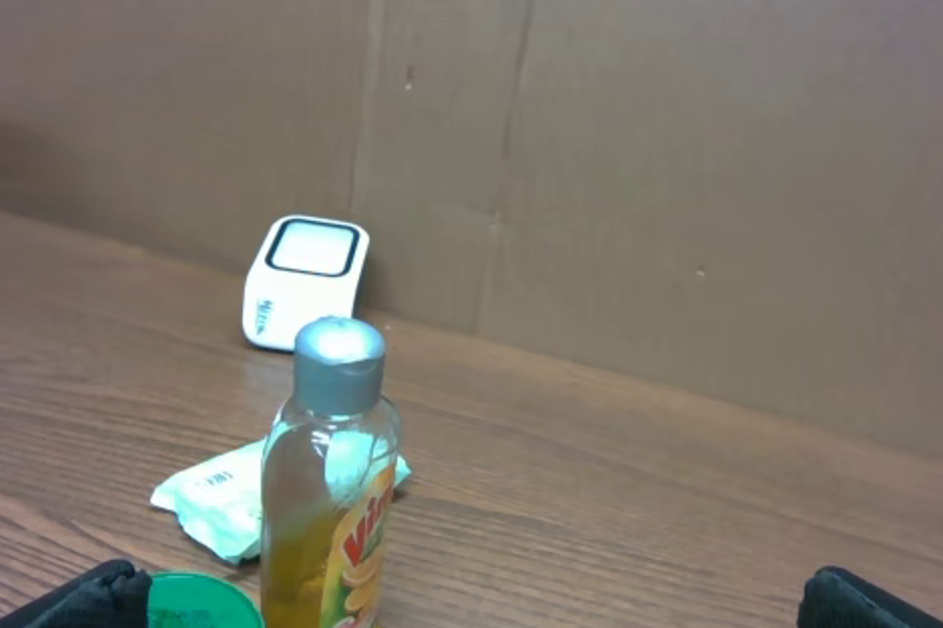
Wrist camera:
Input: Suppose someone insists the white barcode scanner is not farther from the camera than the bottle at (332, 440). Are they right or wrong?
Output: wrong
Input: Suppose a radar at the camera lens pinged once. Would the echo off the white barcode scanner arrive after the echo off the bottle at (332, 440)?
Output: yes
